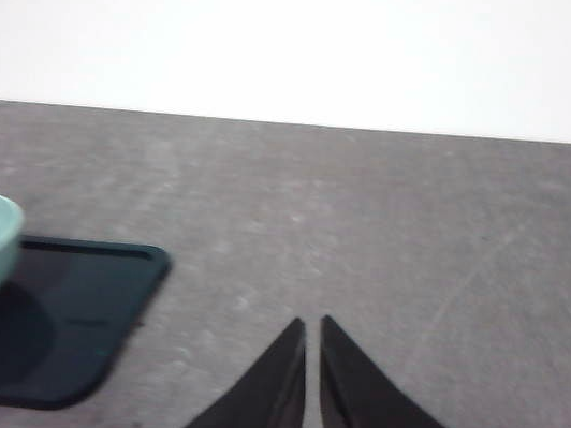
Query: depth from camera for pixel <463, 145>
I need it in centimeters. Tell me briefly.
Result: Seen from the camera, pixel <463, 145> lies at a depth of 69.1 centimeters.
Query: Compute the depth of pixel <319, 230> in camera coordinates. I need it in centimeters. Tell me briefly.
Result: The distance from the camera to pixel <319, 230> is 47.7 centimeters.
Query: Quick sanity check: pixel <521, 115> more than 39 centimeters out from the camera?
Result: Yes
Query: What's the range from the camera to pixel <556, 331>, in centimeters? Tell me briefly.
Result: From where the picture was taken, pixel <556, 331> is about 36.2 centimeters away.
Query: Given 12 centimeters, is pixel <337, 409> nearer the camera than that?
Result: Yes
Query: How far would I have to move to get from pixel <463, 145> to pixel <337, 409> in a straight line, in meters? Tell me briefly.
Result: The real-world distance between pixel <463, 145> and pixel <337, 409> is approximately 0.664 meters.
